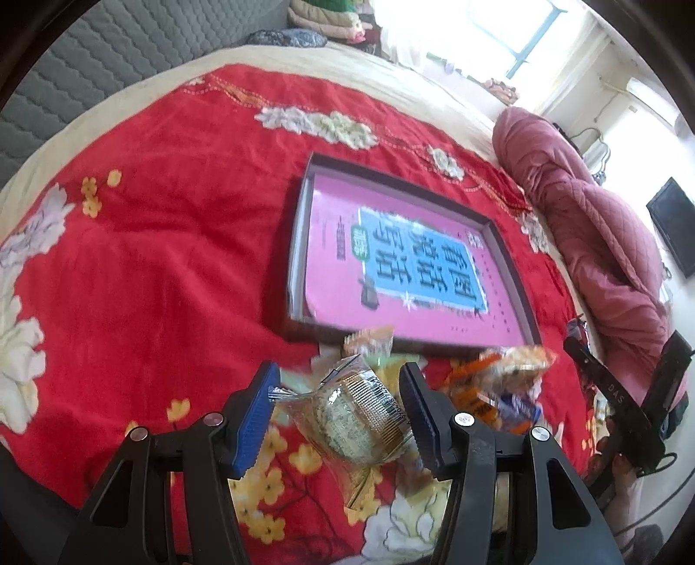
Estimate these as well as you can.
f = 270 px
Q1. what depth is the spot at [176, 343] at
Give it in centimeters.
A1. 15.4 cm

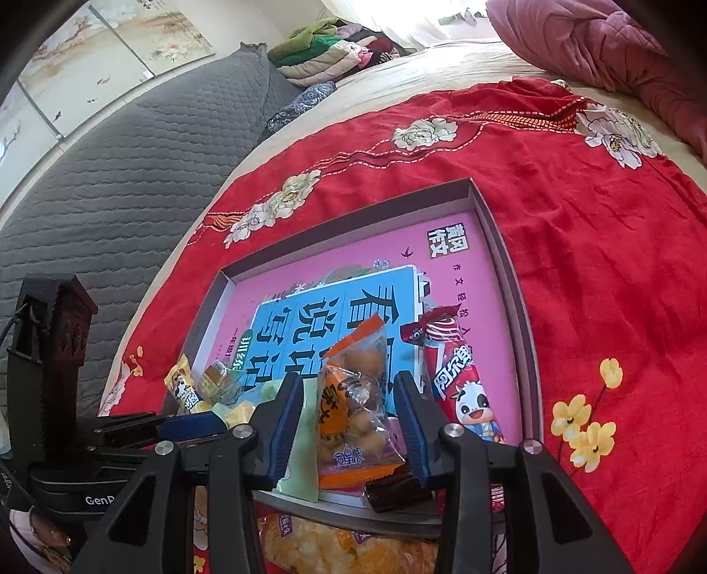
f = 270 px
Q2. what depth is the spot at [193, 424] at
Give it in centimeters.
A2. 15.8 cm

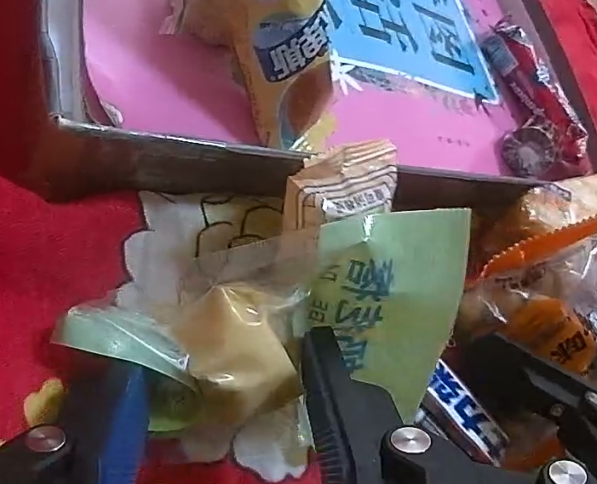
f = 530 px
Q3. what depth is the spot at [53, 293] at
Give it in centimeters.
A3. 11.3 cm

